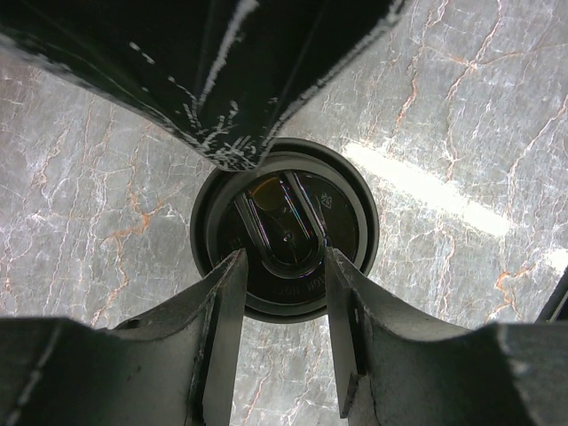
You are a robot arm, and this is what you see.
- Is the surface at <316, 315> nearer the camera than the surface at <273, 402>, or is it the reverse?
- the surface at <316, 315>
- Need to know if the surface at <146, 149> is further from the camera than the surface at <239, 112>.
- yep
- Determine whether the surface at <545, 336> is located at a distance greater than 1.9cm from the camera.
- yep
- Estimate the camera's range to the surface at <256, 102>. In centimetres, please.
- 8.2cm
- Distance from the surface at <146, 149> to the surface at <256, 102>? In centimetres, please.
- 20.1cm
